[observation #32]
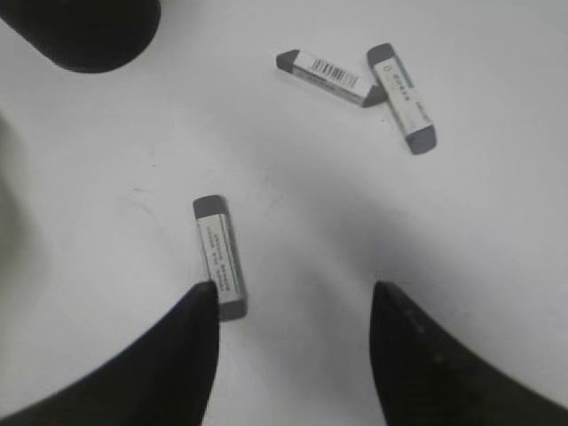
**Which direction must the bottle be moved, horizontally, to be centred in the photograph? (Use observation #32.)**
Right.

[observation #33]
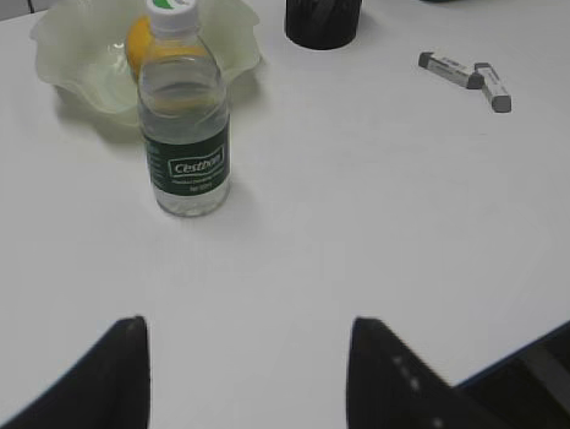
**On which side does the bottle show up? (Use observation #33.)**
Left.

